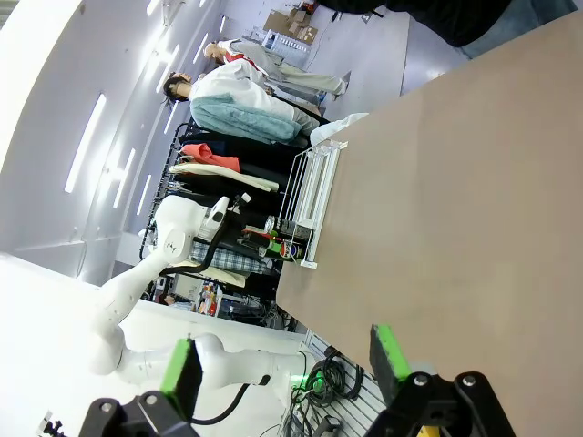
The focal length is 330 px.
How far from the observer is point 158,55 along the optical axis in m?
3.819

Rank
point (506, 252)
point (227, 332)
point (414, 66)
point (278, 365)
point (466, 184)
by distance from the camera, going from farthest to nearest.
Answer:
point (414, 66)
point (227, 332)
point (278, 365)
point (466, 184)
point (506, 252)

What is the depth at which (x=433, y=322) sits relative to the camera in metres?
0.448

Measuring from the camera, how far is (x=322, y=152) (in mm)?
1058

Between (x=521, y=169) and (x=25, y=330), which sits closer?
(x=521, y=169)

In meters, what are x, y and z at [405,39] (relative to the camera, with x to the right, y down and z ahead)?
(0.908, -1.481, 2.239)

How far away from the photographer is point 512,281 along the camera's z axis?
0.339 metres

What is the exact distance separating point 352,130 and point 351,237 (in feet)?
1.090

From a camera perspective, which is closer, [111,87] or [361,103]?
[361,103]

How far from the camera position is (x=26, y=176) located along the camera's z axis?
2.123m

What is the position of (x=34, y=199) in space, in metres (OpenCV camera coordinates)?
(-2.305, -0.225, 2.304)

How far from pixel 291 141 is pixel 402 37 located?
1432 millimetres

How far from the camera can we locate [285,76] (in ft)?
8.936

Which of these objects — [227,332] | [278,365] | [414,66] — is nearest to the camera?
[278,365]

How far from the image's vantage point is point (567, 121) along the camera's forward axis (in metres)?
0.294

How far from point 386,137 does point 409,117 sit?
0.085 metres

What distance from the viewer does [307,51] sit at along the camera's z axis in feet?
14.946

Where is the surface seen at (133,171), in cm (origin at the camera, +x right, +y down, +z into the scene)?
(-227.1, -76.4, 431.4)

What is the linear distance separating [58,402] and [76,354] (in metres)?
0.267

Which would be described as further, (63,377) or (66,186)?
(66,186)

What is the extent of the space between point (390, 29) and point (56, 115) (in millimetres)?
3105

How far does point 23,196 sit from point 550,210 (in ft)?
10.480

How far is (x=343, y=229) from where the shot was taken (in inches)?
31.58
